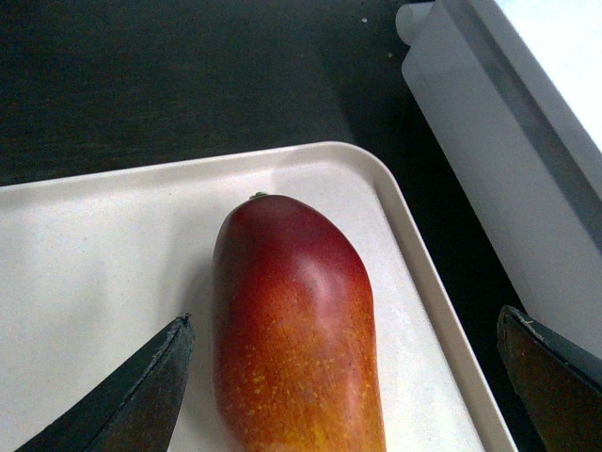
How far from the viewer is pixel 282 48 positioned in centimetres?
25.9

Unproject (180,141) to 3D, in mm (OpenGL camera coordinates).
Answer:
(-73, 52, -213)

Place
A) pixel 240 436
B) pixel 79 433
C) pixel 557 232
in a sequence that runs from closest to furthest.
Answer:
pixel 79 433, pixel 240 436, pixel 557 232

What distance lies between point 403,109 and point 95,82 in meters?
0.191

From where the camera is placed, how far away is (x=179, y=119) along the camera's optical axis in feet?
0.719

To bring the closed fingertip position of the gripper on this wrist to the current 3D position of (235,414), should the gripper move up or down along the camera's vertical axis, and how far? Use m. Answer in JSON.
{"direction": "down", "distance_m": 0.032}

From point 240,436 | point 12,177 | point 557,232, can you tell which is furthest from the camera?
point 12,177

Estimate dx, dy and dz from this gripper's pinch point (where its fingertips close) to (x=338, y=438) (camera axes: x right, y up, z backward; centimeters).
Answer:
(-0.1, -3.6, -0.8)

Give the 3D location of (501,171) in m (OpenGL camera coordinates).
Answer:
(0.092, 0.030, -0.179)

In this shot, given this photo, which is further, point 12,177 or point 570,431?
point 12,177

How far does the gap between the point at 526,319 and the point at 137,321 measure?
0.493ft

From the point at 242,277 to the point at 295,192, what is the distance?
9.0 cm

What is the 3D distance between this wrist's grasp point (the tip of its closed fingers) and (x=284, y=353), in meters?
0.025

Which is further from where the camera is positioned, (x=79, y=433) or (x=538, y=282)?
(x=538, y=282)

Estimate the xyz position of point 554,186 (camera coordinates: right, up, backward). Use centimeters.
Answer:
(10.1, 1.9, -15.5)

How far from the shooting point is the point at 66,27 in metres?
0.236

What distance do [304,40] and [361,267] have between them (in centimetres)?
19.8

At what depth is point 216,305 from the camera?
0.427 feet

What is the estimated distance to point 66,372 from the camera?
0.154m

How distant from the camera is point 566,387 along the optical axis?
0.076 meters

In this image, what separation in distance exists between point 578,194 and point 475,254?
2.76 inches

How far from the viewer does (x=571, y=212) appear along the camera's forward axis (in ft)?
0.489

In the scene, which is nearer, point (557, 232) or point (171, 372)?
point (171, 372)

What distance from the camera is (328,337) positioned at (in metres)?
0.118

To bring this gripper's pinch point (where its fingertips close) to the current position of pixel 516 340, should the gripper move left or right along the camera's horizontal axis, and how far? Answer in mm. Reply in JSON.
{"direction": "right", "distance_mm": 41}

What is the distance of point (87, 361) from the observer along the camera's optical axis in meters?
0.157

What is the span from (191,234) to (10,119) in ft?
0.390
